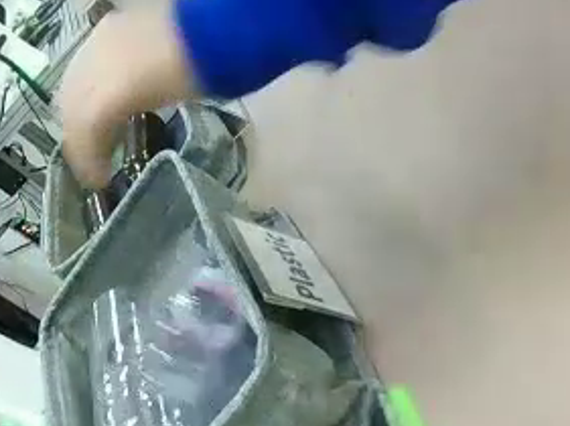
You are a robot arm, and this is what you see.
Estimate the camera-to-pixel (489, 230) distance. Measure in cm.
48.5 centimeters
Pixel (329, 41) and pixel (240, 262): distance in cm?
17.7 centimeters
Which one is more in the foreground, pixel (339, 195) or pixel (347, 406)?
pixel (347, 406)
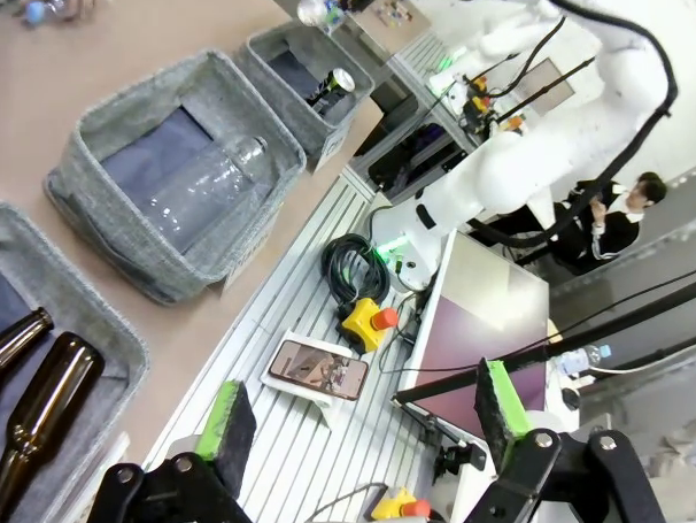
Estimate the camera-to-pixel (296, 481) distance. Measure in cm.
59.5 centimeters
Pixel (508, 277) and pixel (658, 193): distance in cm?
205.5 centimeters
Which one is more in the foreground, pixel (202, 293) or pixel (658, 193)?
pixel (202, 293)
